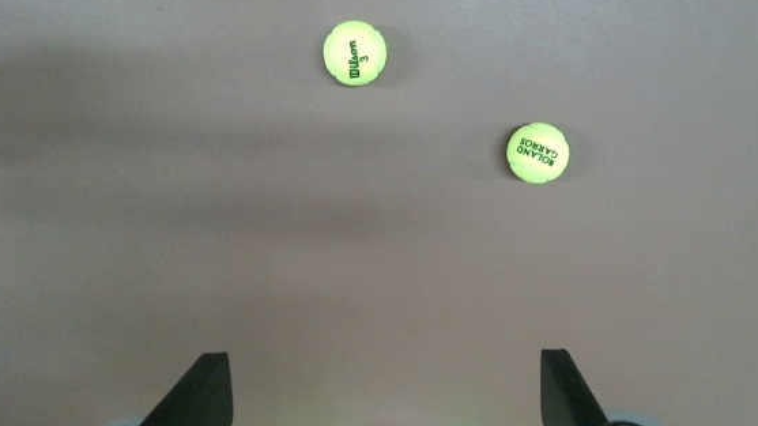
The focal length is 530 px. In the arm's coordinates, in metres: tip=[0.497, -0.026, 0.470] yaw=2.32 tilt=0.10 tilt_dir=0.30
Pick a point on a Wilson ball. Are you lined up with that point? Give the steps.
Wilson ball: at (353, 52)
Going straight down, the gripper lands at: (425, 136)
Gap right in the picture ≈ -0.072 m
Gap up in the picture ≈ 0.099 m
Picture right, in the arm's axes = (cos(yaw), sin(yaw)) = (cos(2.32), sin(2.32)) = (-0.681, 0.732)
Picture up, in the arm's axes = (-sin(yaw), cos(yaw)) = (-0.732, -0.681)
Move = gap right × picture right + gap up × picture up = -0.072 × (-0.681, 0.732) + 0.099 × (-0.732, -0.681) = (-0.023, -0.120) m
New position = tip + move = (0.497, -0.026) + (-0.023, -0.120) = (0.474, -0.146) m
Distance to move = √((-0.023)² + (-0.120)²) = 0.122 m
Lined up (within 0.02 m)? 0.122 ≥ 0.02, so no
